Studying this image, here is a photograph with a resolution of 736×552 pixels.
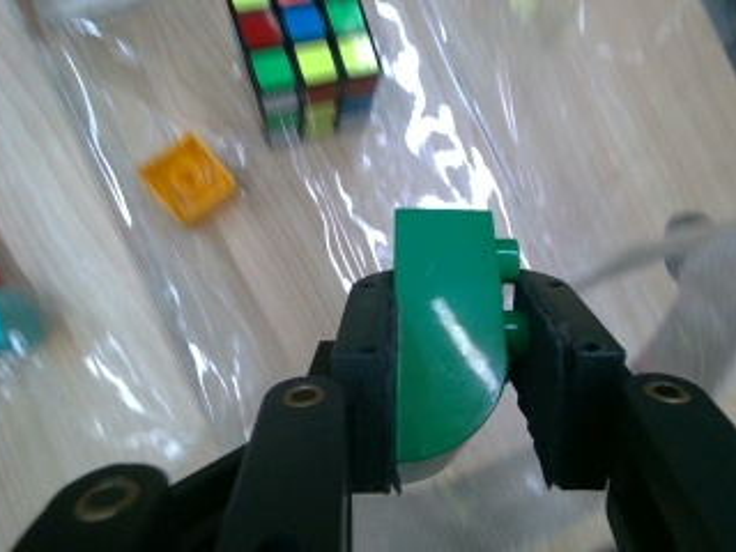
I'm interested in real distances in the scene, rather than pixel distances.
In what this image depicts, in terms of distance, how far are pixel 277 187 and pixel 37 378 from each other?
5.57 inches

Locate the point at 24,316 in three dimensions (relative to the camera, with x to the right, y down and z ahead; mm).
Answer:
(-151, 18, 235)

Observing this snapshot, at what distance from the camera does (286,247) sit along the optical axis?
26.2 centimetres

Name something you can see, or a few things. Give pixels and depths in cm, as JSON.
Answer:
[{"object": "multicoloured puzzle cube", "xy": [304, 58], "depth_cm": 21.3}, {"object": "flat orange tile", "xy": [187, 175], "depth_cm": 24.2}]

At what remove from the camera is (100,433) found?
0.803 ft

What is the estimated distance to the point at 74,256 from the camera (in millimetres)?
252

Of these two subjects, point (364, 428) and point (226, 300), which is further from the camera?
point (226, 300)

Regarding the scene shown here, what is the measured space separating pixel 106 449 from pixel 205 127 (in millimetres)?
163

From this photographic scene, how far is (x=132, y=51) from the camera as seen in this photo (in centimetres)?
26.5

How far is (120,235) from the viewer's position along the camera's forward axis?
25.5cm

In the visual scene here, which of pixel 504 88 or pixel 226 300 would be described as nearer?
pixel 226 300

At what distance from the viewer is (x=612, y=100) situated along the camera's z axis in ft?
0.95

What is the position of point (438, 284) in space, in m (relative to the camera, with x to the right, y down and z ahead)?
(0.014, 0.002, 0.098)

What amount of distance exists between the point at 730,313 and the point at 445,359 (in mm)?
284

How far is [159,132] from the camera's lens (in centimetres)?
26.2

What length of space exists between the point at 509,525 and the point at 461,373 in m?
0.21

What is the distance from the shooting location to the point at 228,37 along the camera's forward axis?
270 millimetres

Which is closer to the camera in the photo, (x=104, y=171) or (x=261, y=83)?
(x=261, y=83)
